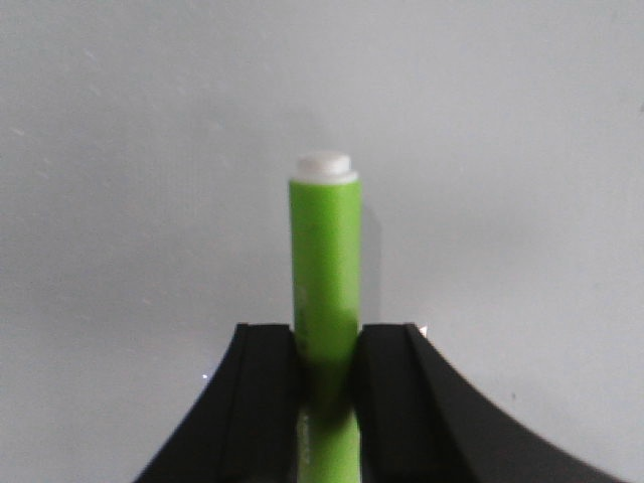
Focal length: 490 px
green marker pixel: (326,252)
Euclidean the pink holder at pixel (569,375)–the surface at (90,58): pink holder not found
